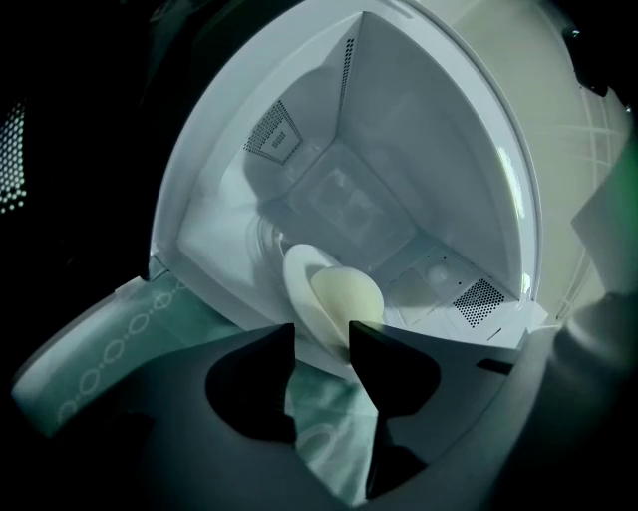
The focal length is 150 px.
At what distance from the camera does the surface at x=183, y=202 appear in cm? 6.5
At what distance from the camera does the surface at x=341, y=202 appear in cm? 31.7
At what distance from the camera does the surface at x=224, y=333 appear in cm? 10.8
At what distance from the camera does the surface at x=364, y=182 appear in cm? 29.3
